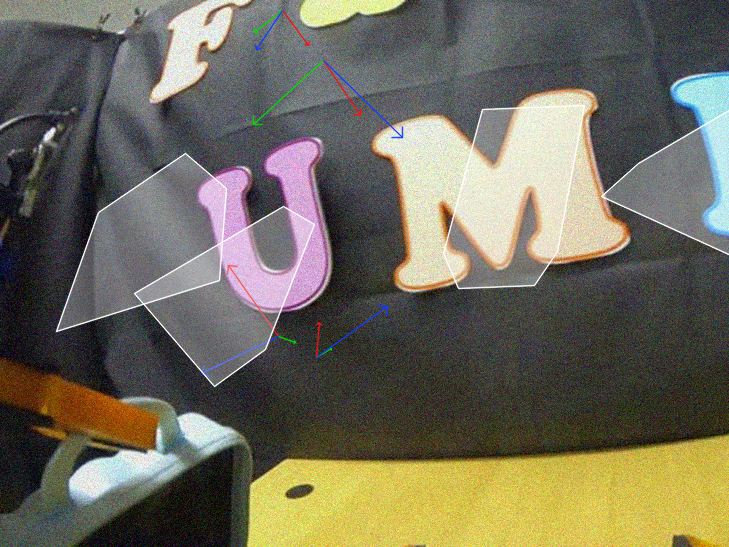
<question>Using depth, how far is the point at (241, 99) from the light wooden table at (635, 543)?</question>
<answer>~41.5 inches</answer>
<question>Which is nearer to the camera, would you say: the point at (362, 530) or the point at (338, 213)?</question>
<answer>the point at (362, 530)</answer>
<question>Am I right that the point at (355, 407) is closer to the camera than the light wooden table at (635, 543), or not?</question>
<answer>no</answer>
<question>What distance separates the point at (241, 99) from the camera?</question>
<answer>~36.3 inches</answer>
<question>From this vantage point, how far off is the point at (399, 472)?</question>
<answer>~30.5 inches</answer>
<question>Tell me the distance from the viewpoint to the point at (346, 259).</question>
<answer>~32.6 inches</answer>
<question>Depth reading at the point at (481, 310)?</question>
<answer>~29.4 inches</answer>
